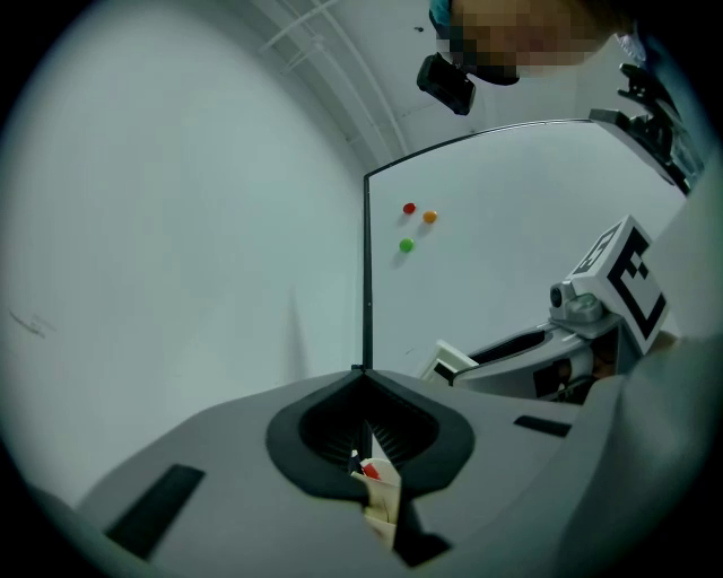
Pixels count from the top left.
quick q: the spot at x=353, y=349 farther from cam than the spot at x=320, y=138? no
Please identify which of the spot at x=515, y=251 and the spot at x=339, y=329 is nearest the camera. Checking the spot at x=515, y=251 against the spot at x=339, y=329, the one with less depth is the spot at x=515, y=251.
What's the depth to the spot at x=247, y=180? By my estimate, the spot at x=247, y=180 is 21.6 in from the camera.
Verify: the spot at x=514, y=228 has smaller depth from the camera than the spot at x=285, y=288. yes
